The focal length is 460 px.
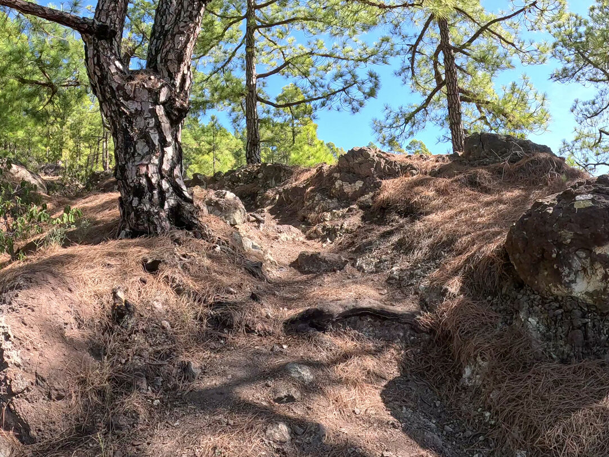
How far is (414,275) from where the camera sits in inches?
147

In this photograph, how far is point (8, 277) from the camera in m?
2.80

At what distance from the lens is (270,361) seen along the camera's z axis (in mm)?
2782

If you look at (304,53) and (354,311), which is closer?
(354,311)

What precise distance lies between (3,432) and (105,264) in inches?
48.0

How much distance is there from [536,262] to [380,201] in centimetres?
225

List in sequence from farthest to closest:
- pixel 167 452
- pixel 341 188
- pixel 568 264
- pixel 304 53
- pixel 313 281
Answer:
pixel 304 53 → pixel 341 188 → pixel 313 281 → pixel 568 264 → pixel 167 452

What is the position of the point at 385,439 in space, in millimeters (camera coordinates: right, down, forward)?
(421, 1095, 2391)

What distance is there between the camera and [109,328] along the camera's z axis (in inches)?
110

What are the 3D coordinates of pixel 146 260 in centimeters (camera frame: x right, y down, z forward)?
(-114, 23, 332)

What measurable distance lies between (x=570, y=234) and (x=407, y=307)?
1.16 metres

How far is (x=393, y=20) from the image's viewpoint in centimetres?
668

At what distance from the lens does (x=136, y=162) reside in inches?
144

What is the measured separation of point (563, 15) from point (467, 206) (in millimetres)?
4572

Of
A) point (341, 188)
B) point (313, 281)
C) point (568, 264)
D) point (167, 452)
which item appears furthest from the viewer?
point (341, 188)

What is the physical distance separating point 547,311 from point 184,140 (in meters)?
17.9

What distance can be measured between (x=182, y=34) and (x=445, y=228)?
2834mm

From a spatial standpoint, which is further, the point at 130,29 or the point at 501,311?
the point at 130,29

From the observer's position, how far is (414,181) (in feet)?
17.0

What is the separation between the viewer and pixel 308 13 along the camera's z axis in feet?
26.2

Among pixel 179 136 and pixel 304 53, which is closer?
pixel 179 136

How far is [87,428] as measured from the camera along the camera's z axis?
2.31 meters

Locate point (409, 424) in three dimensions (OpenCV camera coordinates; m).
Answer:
(0.58, 1.08, 2.54)
